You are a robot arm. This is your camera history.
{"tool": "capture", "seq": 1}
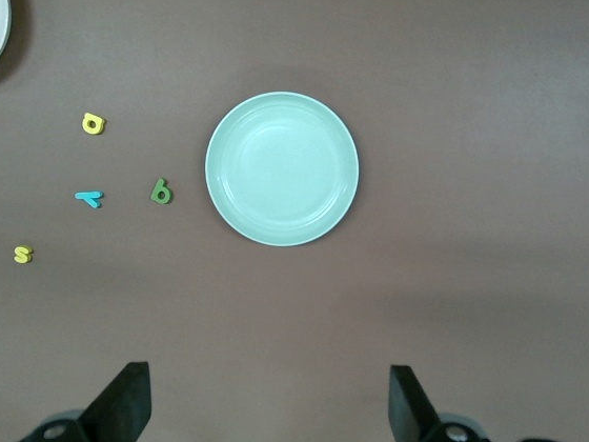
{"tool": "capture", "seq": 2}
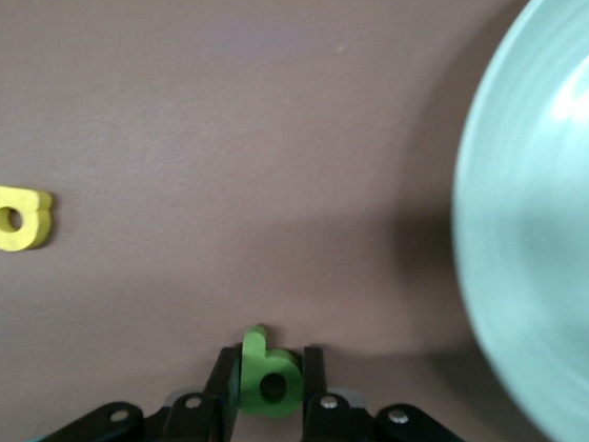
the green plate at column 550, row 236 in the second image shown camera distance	141 mm
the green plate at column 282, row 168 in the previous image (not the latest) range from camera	547 mm
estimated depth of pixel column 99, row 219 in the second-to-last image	576 mm
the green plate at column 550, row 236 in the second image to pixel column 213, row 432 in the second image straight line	128 mm
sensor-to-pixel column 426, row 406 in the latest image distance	156 mm
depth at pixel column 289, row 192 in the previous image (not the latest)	553 mm
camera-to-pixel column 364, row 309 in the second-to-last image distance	585 mm
